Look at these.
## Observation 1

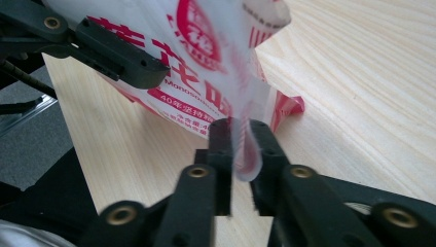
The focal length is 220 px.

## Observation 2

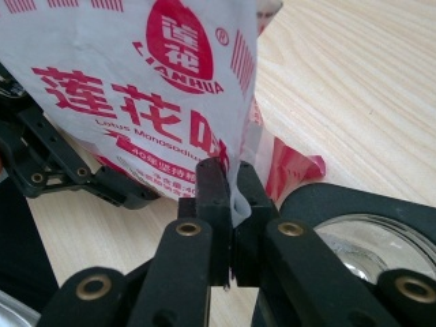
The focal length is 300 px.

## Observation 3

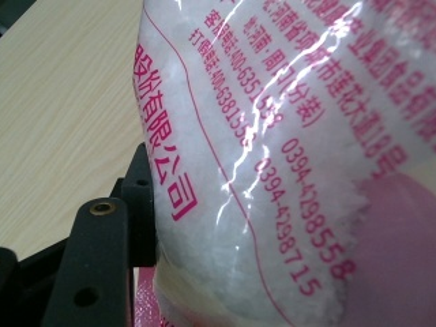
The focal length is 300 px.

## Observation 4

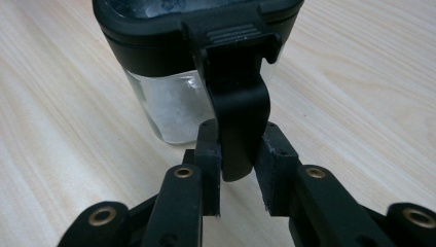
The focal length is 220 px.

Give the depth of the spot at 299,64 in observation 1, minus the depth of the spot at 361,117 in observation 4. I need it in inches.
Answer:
2.7 inches.
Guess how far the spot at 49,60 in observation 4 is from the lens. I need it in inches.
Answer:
6.7 inches.
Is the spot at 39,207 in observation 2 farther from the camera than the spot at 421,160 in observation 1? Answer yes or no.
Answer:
Yes.
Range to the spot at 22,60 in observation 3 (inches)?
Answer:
13.1 inches.
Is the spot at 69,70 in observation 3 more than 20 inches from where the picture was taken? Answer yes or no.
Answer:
No.
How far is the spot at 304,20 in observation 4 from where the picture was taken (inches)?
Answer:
8.0 inches.
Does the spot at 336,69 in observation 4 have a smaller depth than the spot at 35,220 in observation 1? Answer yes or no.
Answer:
Yes.
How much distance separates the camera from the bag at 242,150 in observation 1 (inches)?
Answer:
3.3 inches.
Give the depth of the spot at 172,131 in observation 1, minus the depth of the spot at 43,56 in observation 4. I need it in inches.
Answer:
2.1 inches.
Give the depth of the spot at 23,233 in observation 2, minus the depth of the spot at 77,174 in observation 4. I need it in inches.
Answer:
6.6 inches.
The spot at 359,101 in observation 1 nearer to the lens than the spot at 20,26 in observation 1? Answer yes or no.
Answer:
No.
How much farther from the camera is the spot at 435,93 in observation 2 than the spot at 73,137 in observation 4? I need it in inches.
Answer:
3.3 inches.
